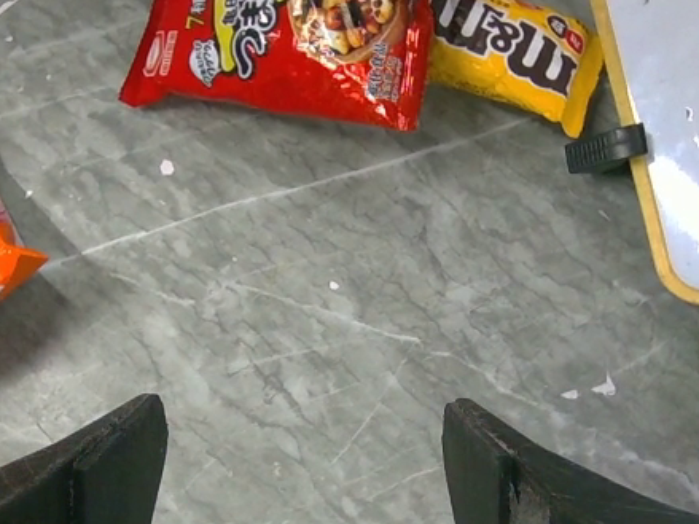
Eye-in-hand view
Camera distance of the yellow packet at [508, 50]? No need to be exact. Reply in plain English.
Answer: The camera is 0.26 meters from the yellow packet at [508, 50].
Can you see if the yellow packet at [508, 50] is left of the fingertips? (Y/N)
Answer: N
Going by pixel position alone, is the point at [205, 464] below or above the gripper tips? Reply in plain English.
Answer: The point at [205, 464] appears below the gripper tips in the picture.
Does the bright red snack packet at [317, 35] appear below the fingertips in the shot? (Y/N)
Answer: N.
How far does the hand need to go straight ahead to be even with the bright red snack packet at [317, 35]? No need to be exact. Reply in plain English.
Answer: Still 0.16 meters.
